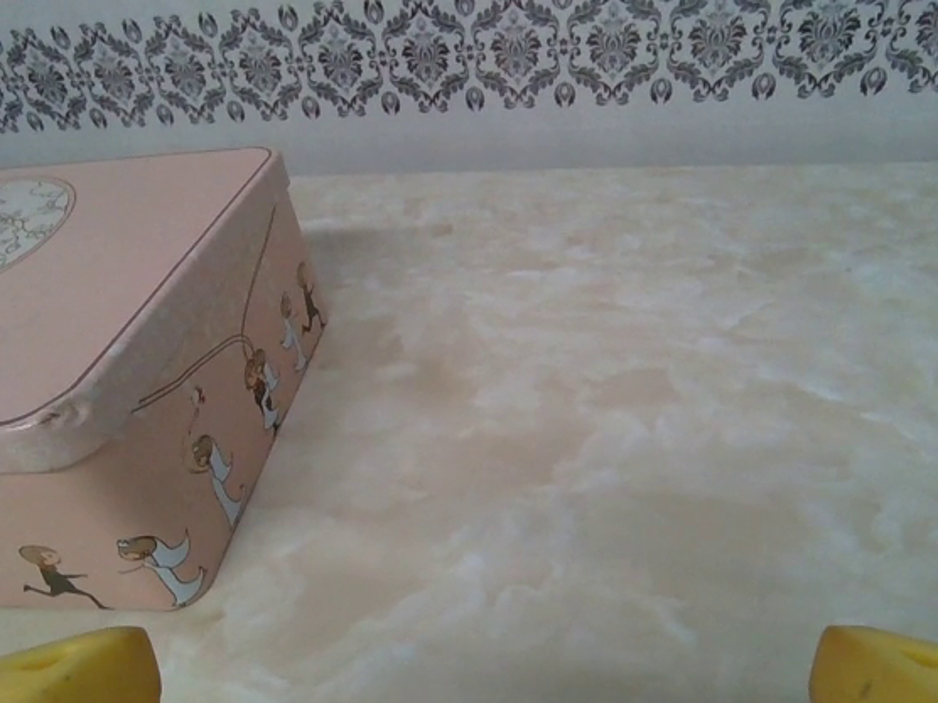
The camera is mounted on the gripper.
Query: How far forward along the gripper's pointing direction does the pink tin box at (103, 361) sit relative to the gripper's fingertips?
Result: 95 mm.
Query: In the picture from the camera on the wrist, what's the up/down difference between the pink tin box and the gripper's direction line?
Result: 8 mm up.
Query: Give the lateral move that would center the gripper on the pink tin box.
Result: 101 mm to the left.
